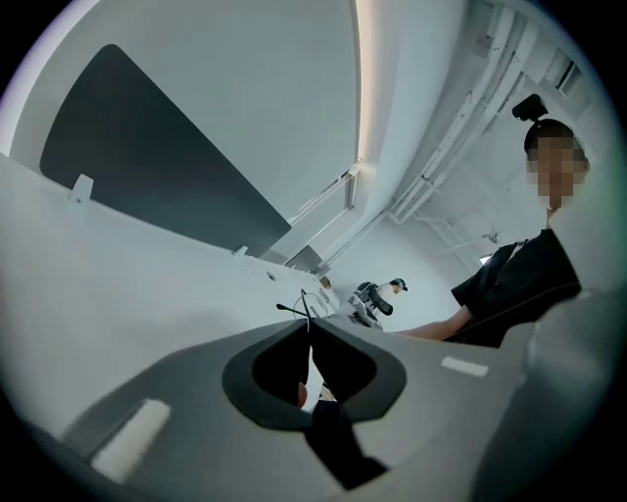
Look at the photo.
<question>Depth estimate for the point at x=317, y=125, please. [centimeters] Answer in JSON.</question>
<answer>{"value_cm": 55.5}</answer>
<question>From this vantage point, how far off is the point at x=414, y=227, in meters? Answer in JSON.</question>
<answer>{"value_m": 2.592}</answer>
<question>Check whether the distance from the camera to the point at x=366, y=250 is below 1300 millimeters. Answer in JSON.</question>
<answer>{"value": false}</answer>
